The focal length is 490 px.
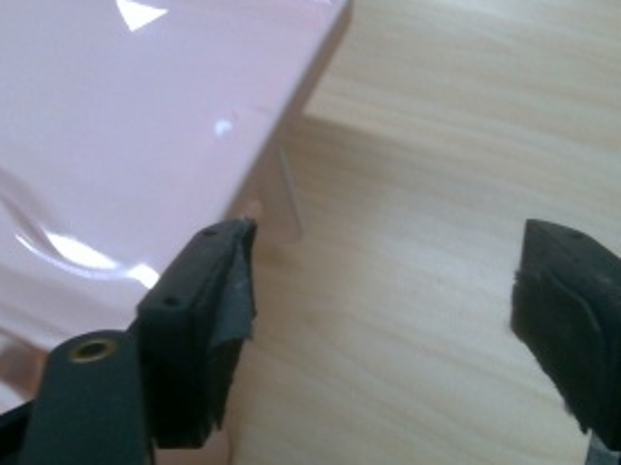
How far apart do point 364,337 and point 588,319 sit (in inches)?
6.25

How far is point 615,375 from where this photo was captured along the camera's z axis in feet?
0.222

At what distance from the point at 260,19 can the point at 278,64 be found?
0.024 metres

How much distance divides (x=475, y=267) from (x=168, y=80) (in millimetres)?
157

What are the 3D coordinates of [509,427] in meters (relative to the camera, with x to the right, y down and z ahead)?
(0.084, 0.083, 0.204)

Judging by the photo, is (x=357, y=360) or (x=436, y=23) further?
(x=436, y=23)

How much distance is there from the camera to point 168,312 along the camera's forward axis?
0.226ft

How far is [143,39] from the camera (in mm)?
207

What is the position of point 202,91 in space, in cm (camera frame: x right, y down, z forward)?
(-4.2, -5.6, 19.4)

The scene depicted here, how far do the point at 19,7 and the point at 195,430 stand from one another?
22.9 centimetres

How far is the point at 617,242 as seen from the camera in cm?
21.6

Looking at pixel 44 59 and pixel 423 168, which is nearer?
pixel 44 59

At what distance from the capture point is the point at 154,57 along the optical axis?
20.4 centimetres

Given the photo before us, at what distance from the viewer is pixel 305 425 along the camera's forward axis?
0.221 metres

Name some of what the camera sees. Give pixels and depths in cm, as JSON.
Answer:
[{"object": "lid", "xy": [64, 118], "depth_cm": 20.2}]

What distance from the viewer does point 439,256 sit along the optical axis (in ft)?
0.757

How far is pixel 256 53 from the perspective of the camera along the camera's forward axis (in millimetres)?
194

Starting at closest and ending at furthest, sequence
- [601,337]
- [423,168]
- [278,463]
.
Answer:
[601,337], [278,463], [423,168]
